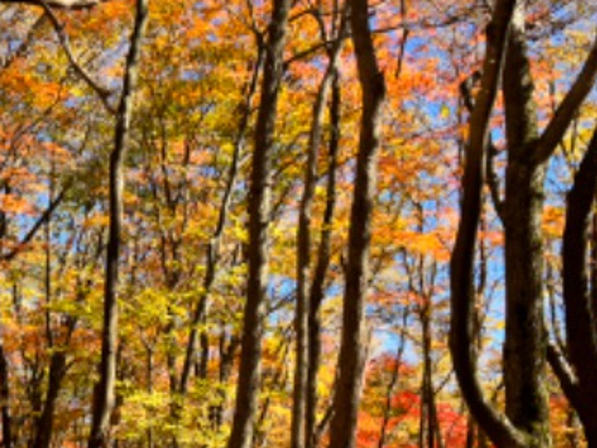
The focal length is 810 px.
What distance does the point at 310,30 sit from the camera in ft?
43.3

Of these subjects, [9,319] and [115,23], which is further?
[9,319]

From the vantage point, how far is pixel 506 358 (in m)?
5.98

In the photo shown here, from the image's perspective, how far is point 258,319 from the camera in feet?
24.3

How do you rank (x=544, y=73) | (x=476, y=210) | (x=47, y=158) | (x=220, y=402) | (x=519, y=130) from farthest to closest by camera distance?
(x=47, y=158) → (x=544, y=73) → (x=220, y=402) → (x=519, y=130) → (x=476, y=210)

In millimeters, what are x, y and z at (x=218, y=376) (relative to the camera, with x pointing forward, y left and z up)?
(14776, 1469, -2817)

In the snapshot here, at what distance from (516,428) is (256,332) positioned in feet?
8.37

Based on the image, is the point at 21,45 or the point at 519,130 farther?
the point at 21,45

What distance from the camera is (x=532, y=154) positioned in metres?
6.23

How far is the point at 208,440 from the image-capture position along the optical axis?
383 inches

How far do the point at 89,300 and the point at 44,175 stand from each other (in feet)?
13.9

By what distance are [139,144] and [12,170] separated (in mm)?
2588

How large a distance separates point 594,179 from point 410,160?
7.72m

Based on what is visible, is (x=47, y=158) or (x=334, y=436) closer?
(x=334, y=436)

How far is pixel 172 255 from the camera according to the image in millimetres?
14958

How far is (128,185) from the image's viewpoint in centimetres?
1580

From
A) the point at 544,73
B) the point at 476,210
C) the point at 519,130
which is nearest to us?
the point at 476,210

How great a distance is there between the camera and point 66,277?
13965 mm

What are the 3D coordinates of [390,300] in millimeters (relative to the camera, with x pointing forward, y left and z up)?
(17720, -1875, -1645)

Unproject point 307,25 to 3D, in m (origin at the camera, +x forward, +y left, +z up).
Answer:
(13.21, -0.07, 3.07)

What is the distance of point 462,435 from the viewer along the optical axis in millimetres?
20397

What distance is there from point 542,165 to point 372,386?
15892mm

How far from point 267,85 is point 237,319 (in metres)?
5.83
